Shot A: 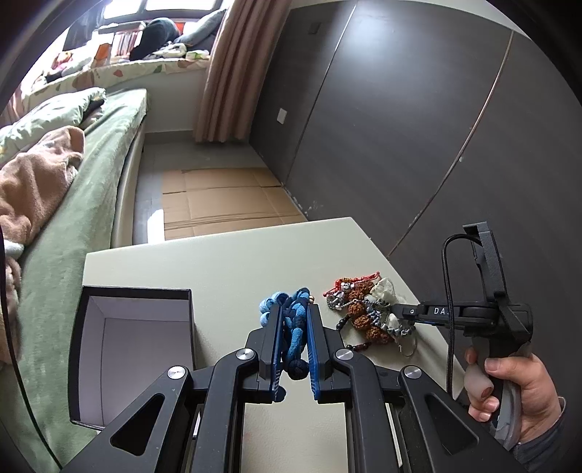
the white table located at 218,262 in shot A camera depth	26 cm
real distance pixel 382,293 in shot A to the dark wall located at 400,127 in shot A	62 cm
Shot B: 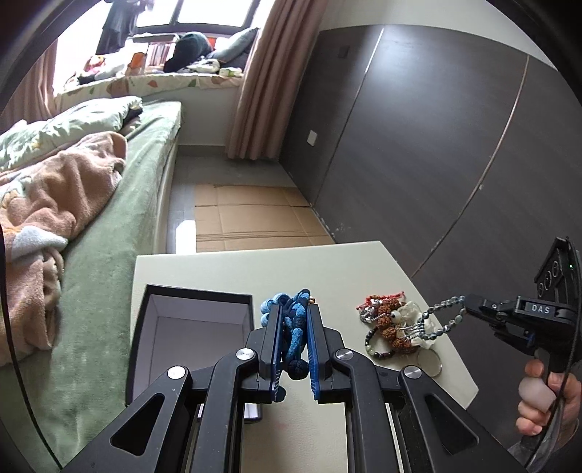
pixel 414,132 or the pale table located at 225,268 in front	the pale table located at 225,268
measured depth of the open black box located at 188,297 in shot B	19 cm
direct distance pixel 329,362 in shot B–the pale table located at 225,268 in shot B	24 cm
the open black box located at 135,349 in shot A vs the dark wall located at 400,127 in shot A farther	the dark wall
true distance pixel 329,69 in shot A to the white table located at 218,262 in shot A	104 cm
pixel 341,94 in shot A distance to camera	76 cm
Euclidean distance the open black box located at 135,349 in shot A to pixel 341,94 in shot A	104 cm
